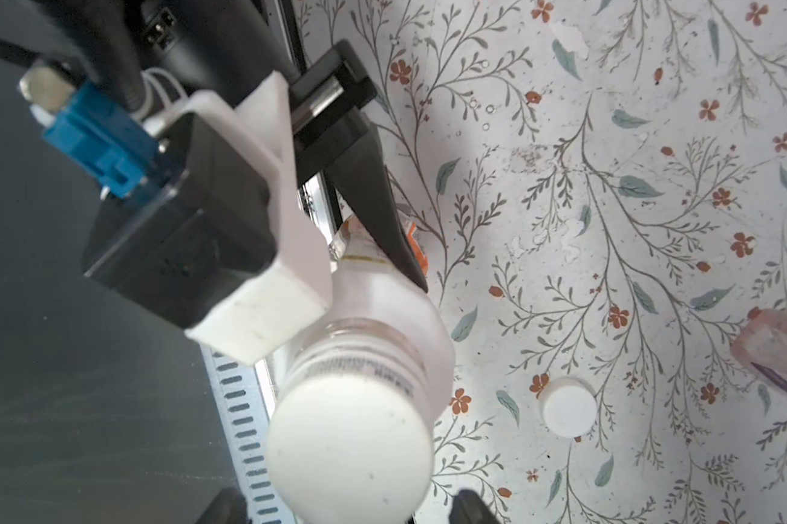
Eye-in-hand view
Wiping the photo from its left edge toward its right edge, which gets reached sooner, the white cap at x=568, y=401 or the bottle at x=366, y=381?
the bottle

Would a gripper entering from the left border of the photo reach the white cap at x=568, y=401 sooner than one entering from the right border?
no

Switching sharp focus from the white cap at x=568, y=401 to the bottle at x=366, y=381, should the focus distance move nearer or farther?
nearer

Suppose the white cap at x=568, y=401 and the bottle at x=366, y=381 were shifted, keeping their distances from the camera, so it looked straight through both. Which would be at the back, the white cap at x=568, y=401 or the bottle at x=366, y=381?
the white cap

